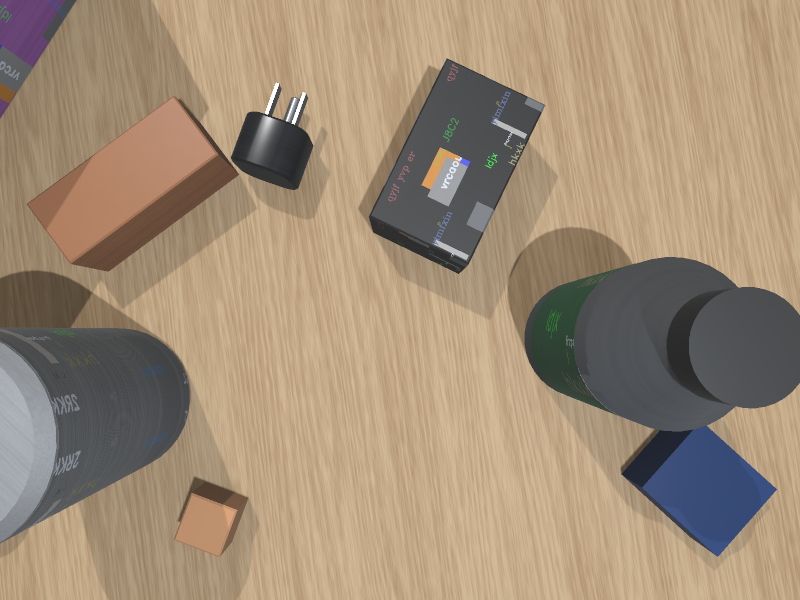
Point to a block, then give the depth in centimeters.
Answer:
[700, 485], 27.0 centimeters

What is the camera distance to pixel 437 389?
297 millimetres

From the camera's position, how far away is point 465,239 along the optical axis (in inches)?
10.10

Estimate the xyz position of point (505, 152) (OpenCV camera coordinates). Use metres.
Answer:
(0.043, -0.060, 0.258)

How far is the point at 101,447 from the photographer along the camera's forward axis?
20.7cm

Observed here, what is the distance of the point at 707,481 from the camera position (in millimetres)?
270

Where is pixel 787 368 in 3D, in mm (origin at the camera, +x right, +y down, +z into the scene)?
(96, 17, 155)

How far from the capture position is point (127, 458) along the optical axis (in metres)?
0.235

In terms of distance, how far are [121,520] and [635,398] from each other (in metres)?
0.238

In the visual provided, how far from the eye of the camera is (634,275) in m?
0.196

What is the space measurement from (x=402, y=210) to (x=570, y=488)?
152 mm

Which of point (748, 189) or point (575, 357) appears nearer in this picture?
point (575, 357)

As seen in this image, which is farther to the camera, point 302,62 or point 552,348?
point 302,62

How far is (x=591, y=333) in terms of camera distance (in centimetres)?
19.7

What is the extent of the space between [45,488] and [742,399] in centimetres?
18.8

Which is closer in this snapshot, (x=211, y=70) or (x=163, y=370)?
(x=163, y=370)

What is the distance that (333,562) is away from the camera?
0.294m

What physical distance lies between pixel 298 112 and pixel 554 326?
0.474 ft
